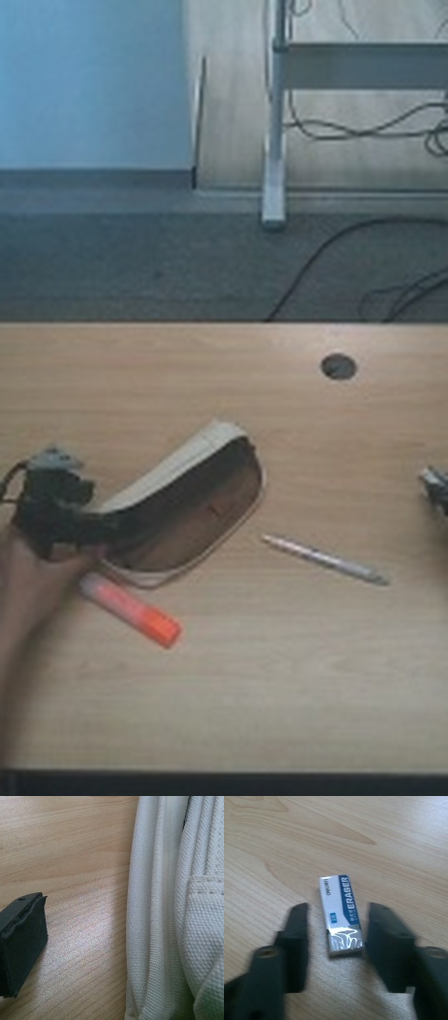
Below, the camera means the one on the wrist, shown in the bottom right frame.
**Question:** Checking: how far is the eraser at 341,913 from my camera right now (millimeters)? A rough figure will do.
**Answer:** 107

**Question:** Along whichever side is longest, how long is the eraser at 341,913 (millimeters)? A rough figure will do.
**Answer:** 43

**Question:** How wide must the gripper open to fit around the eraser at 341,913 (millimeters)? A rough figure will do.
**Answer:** 17

